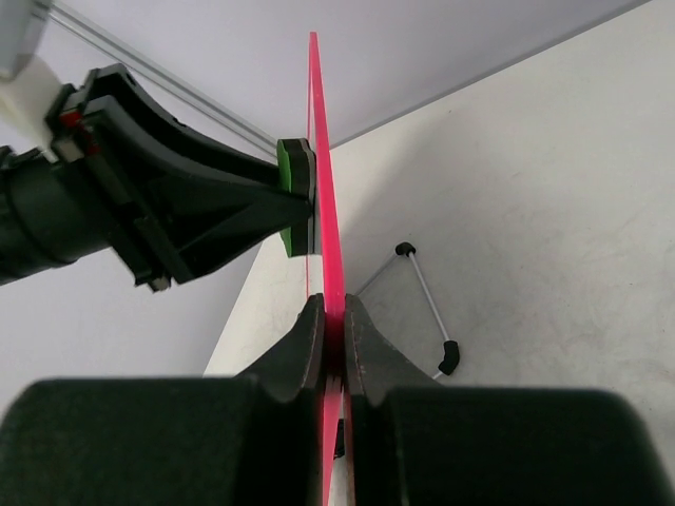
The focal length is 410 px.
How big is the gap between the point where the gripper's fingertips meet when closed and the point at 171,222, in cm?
10.9

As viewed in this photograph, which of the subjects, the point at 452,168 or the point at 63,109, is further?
the point at 452,168

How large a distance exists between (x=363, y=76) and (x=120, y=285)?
0.56 metres

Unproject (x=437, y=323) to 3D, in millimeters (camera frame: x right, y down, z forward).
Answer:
(81, 53, 337)

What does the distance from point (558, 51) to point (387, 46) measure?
210 millimetres

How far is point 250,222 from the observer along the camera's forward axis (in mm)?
233

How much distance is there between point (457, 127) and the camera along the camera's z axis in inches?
17.51

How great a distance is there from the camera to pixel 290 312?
0.58 metres

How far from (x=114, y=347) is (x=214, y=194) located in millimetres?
673

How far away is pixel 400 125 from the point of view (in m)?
0.56

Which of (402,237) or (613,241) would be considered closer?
(613,241)

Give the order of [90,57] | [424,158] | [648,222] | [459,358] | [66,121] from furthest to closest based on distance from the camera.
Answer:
1. [90,57]
2. [424,158]
3. [459,358]
4. [648,222]
5. [66,121]

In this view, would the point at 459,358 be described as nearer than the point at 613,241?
No

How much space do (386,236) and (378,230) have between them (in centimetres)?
2.4

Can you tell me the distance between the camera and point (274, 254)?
0.76m

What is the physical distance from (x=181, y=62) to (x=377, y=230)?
1.688 feet

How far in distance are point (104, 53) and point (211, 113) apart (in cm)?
20.5

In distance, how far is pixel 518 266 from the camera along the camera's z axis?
29.7 cm

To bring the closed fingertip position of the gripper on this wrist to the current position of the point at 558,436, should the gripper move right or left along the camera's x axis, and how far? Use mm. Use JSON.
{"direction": "right", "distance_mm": 18}

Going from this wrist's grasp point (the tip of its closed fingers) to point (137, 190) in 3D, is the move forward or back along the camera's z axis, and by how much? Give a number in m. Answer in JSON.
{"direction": "forward", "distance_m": 0.037}

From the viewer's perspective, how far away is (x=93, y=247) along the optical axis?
0.21m

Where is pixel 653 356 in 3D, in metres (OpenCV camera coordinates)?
(0.159, 0.049, 0.205)

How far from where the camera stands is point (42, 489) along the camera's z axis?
29mm

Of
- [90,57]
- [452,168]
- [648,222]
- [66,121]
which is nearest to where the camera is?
[66,121]

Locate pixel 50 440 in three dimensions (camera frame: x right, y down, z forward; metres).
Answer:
(-0.022, 0.014, 0.031)

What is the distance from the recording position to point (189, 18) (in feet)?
1.98

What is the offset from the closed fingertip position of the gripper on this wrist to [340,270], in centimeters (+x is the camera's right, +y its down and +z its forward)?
(0.2, -1.4, -1.8)
